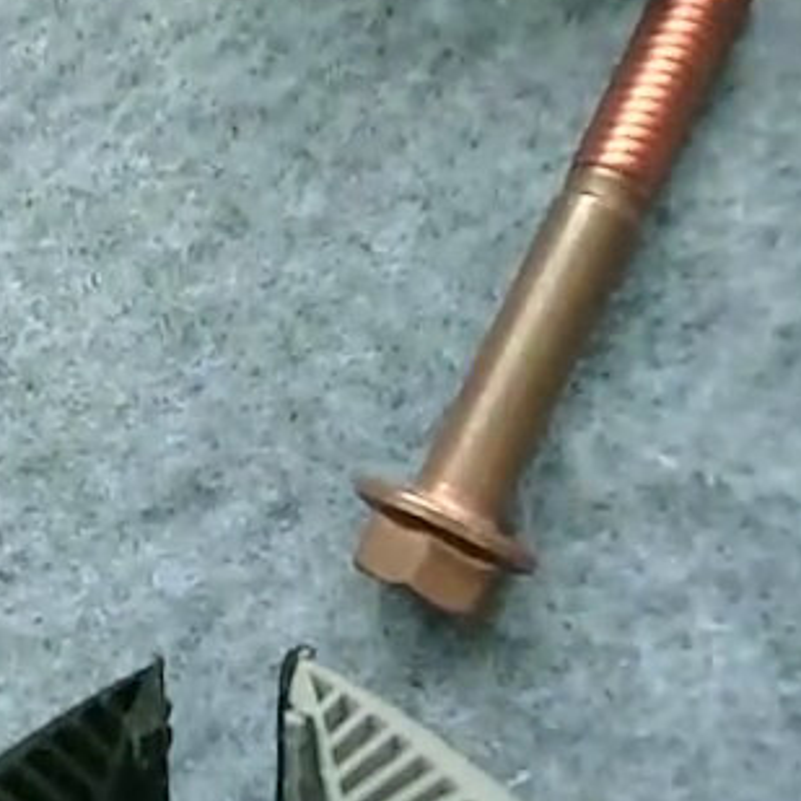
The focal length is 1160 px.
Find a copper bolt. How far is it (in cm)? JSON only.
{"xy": [535, 340], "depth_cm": 12.1}
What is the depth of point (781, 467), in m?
0.12
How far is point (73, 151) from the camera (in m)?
0.15
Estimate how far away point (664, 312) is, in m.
0.13
